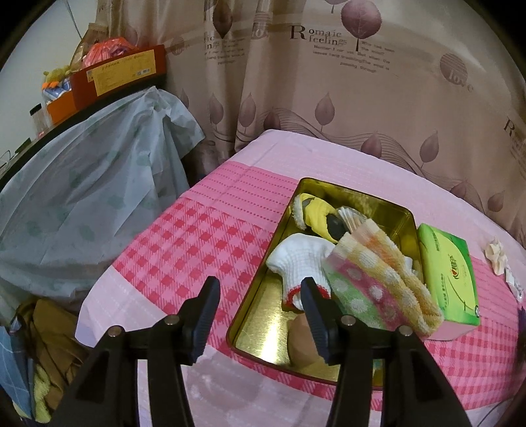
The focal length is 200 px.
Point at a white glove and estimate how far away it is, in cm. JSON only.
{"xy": [296, 259], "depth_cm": 19.1}
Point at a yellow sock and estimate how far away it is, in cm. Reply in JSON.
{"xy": [317, 212], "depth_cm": 24.5}
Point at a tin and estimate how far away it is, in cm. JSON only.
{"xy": [270, 342], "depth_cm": 17.2}
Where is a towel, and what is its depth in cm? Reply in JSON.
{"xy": [371, 279], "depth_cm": 14.1}
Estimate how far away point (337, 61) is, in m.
0.320
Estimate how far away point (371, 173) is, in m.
0.378
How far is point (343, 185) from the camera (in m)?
0.346
